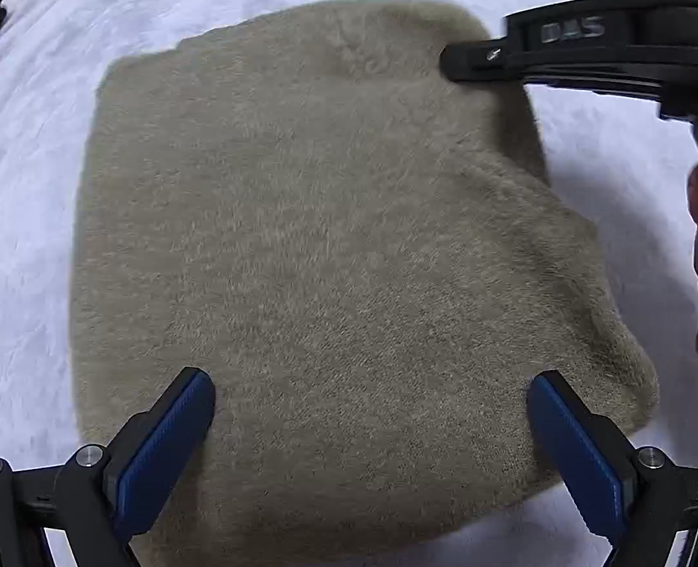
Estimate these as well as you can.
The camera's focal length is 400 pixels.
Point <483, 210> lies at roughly 15 cm from the camera.
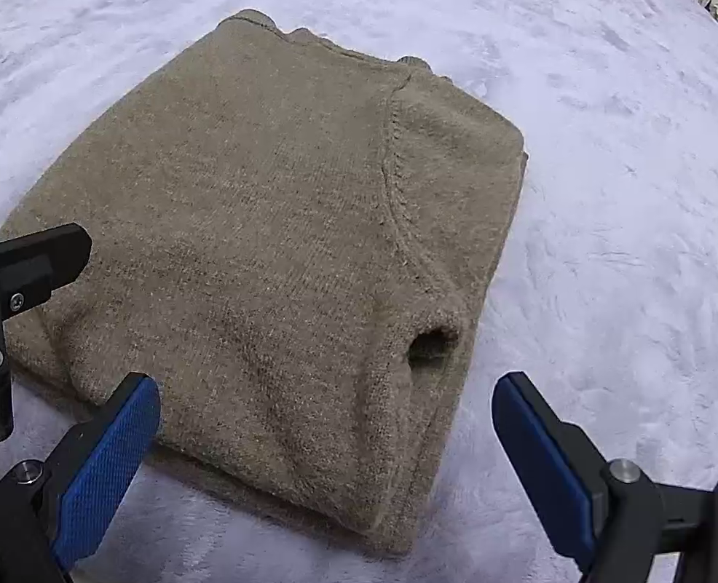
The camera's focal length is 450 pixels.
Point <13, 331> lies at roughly 13 cm from the camera.
